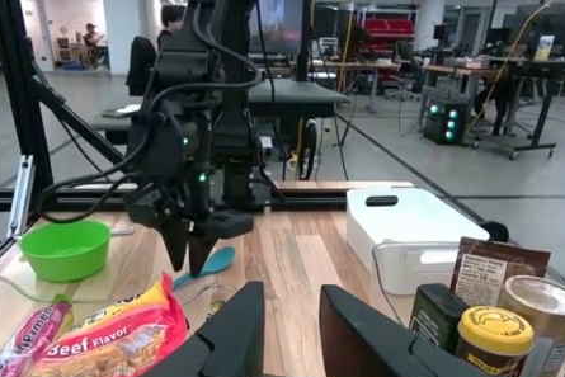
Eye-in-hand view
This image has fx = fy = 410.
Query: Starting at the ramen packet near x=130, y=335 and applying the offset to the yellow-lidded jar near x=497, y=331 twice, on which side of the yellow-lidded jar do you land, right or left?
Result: right
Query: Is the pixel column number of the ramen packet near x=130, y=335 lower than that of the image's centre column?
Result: yes
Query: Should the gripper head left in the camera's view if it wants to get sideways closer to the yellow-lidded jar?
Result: no
